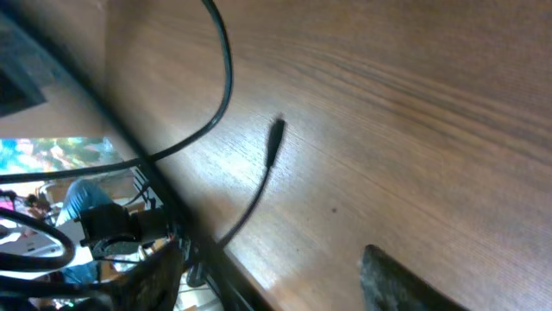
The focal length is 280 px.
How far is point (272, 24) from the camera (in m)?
0.353
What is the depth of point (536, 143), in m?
0.191
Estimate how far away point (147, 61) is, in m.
0.633
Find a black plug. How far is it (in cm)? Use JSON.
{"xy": [279, 125], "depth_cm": 36.1}
